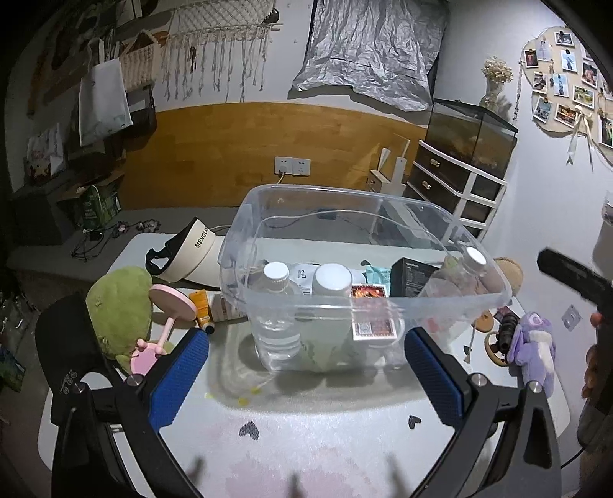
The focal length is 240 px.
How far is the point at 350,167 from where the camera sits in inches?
42.54

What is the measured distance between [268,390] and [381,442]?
19.3cm

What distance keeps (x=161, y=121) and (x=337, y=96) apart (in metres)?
0.858

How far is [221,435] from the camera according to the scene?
0.827ft

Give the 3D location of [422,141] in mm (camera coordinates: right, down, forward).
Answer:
(463, -478, 756)

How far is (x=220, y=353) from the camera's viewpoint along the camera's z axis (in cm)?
36.0

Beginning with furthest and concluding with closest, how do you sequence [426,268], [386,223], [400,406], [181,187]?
[181,187]
[386,223]
[426,268]
[400,406]

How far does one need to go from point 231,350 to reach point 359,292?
0.232m

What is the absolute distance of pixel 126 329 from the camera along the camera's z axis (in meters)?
0.280

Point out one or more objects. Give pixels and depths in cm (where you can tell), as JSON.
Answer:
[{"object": "cream visor", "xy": [195, 253], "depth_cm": 43.8}, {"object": "pink mirror stand", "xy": [173, 302]}, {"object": "clear plastic bin", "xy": [494, 291]}, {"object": "purple plush", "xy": [535, 349]}, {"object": "black cap", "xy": [65, 353]}, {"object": "green plush", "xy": [119, 307], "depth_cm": 28.5}]

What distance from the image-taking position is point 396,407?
0.307 metres

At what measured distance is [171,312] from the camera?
37.5cm

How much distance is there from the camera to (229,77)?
2.547 ft

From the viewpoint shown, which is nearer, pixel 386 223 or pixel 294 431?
pixel 294 431

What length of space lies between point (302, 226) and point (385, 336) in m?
0.249

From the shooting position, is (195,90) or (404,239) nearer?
(404,239)

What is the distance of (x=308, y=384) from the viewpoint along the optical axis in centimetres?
33.6

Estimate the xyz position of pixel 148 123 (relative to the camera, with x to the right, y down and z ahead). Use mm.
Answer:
(-747, -668, 792)
